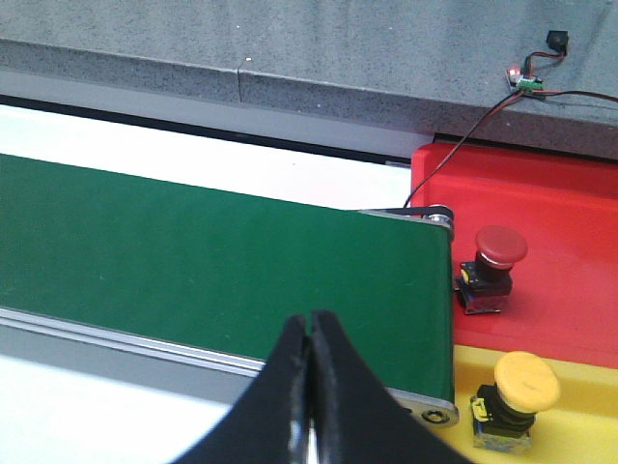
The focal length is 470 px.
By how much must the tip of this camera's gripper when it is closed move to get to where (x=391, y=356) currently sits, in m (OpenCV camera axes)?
(0.051, 0.054, 0.187)

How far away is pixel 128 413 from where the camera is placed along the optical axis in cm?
34.2

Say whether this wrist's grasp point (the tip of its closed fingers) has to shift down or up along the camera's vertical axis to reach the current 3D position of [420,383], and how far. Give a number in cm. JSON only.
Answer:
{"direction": "down", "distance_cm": 6.7}

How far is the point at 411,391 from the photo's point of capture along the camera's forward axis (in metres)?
0.29

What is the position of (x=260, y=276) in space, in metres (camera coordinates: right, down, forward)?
(-0.033, 0.041, 0.344)

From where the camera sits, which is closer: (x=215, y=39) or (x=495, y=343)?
(x=495, y=343)

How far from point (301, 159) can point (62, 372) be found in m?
0.33

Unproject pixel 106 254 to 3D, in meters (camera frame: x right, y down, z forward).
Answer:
(-0.148, 0.025, 0.354)

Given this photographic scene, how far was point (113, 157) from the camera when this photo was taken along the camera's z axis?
21.70 inches

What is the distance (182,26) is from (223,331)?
0.42 meters

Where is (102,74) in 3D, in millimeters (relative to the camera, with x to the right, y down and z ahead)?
(-232, -166, 547)

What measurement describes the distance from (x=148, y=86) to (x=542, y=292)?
463 mm

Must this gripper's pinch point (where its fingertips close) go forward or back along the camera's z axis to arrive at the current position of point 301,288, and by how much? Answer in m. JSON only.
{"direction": "forward", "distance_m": 0.222}

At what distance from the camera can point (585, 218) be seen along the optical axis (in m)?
0.50

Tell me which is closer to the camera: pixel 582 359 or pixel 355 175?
pixel 582 359

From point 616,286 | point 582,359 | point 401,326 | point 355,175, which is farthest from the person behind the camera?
point 355,175

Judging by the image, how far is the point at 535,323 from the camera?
16.13 inches

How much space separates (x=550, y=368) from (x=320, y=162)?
33.5 centimetres

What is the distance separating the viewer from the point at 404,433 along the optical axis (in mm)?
66

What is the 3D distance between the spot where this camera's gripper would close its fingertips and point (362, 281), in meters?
0.23

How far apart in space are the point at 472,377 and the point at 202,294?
0.674 feet

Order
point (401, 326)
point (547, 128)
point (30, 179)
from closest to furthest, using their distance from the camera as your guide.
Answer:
point (401, 326) → point (30, 179) → point (547, 128)

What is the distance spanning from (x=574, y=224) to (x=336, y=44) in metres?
0.33

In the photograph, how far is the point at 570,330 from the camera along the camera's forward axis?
16.01 inches

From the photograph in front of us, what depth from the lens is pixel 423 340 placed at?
313mm

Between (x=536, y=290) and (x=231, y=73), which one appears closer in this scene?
(x=536, y=290)

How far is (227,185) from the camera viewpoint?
524 millimetres
